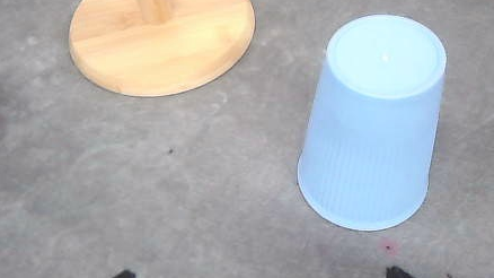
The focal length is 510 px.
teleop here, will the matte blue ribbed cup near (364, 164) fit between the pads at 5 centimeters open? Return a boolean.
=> false
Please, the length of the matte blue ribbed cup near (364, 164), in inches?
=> 4.9 inches
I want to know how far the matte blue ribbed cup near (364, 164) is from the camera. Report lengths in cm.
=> 27.0 centimeters
